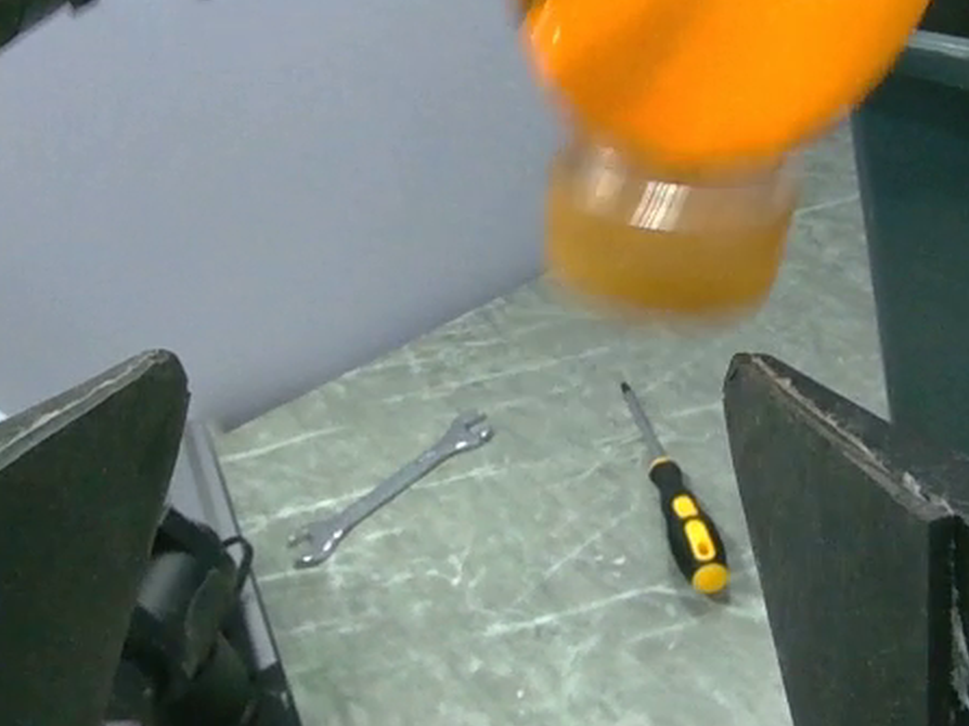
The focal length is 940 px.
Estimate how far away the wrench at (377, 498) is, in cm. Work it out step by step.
Real size ≈ 16.9 cm
Opposite edges: (295, 559), (484, 420)
Size in pixels = √((484 - 295)² + (559 - 420)²) = 235 px
Depth = focal length · real size / size in pixels = 940 · 16.9 / 235 = 67.6 cm
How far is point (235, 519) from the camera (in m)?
0.701
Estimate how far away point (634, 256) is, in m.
0.147
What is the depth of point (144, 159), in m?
0.696
